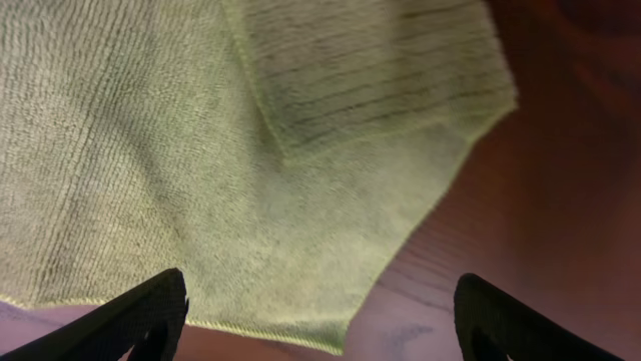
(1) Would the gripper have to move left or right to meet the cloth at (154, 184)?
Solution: left
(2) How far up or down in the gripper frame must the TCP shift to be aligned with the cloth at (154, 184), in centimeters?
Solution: up by 1.2
